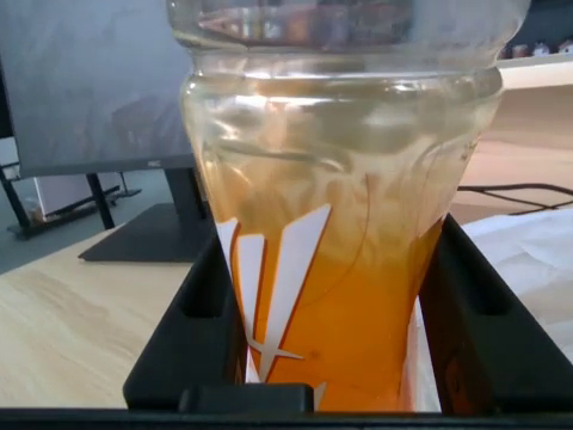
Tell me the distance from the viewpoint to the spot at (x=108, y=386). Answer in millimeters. 291 millimeters
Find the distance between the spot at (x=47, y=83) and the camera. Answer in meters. 0.524 meters
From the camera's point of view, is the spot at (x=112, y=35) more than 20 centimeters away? yep
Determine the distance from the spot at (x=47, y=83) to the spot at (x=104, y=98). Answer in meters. 0.113 meters
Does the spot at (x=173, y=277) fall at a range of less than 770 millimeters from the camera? yep
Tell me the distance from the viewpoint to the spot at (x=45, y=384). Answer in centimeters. 30.5 centimeters
